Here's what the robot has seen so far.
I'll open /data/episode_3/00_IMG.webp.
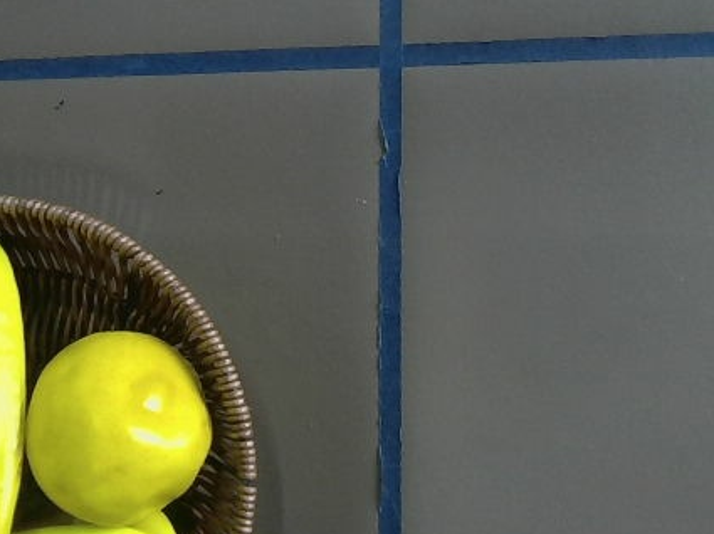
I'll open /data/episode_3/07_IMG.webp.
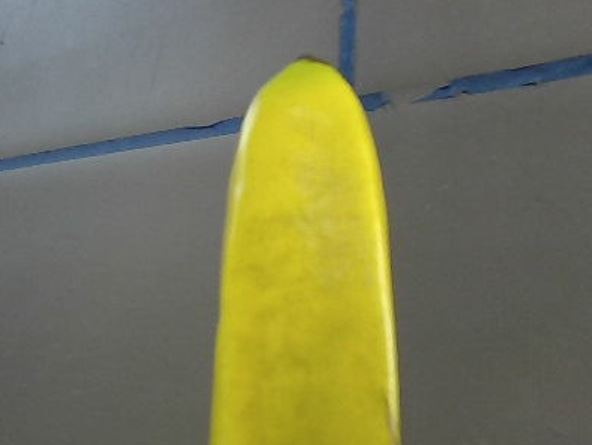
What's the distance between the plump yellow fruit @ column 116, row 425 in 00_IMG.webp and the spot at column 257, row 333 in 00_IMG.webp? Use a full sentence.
Measured point to point, the plump yellow fruit @ column 116, row 425 in 00_IMG.webp and the spot at column 257, row 333 in 00_IMG.webp are 3.3 inches apart.
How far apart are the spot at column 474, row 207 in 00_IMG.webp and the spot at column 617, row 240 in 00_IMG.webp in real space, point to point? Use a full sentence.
The distance separating the spot at column 474, row 207 in 00_IMG.webp and the spot at column 617, row 240 in 00_IMG.webp is roughly 2.5 inches.
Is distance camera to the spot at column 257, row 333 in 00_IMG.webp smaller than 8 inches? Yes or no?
No.
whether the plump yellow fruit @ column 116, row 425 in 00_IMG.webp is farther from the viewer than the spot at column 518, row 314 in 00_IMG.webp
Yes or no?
No.
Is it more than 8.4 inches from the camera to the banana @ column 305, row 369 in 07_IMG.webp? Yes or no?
No.
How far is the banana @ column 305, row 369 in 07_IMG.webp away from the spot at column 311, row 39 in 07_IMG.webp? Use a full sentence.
The distance separating the banana @ column 305, row 369 in 07_IMG.webp and the spot at column 311, row 39 in 07_IMG.webp is roughly 12.6 inches.
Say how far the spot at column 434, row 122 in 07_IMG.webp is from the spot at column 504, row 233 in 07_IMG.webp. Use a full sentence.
The estimated distance from the spot at column 504, row 233 in 07_IMG.webp to the spot at column 434, row 122 in 07_IMG.webp is 2.7 inches.
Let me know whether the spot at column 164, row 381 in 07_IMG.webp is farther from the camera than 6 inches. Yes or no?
Yes.
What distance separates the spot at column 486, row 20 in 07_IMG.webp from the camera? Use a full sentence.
Looking through the camera, the spot at column 486, row 20 in 07_IMG.webp is about 14.3 inches away.
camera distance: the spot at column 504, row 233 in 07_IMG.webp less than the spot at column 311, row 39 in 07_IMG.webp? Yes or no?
Yes.
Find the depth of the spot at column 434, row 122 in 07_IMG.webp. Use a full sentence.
The spot at column 434, row 122 in 07_IMG.webp appears at a camera distance of 14.3 inches.
